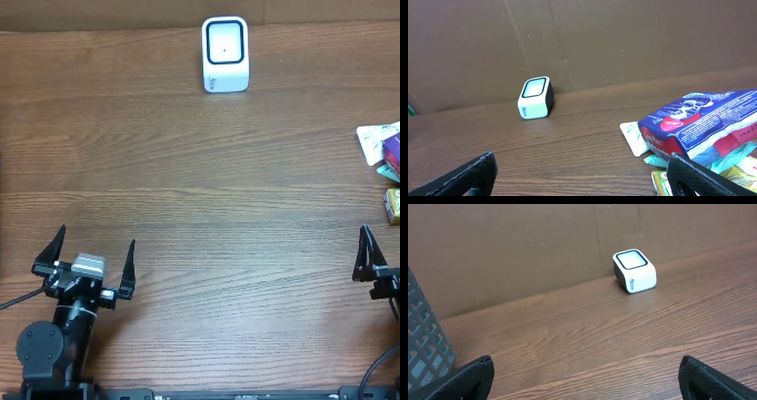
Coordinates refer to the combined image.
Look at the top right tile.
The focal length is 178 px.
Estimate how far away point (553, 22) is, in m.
0.569
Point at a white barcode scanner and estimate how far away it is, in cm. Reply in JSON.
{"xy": [535, 97], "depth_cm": 52.2}
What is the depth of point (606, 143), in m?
0.371
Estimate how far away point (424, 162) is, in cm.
46.3
